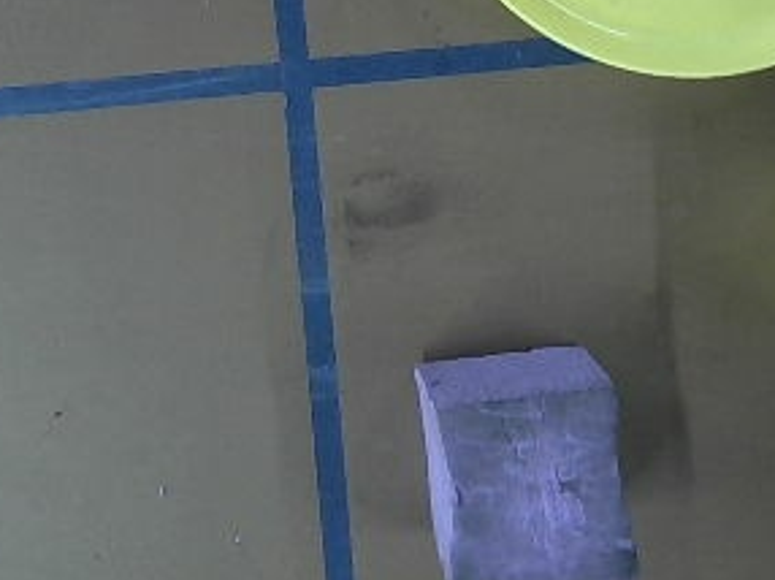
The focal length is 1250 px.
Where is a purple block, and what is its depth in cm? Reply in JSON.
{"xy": [521, 426], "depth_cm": 37.8}
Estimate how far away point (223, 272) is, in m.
0.430
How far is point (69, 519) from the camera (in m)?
0.438
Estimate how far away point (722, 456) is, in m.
0.441
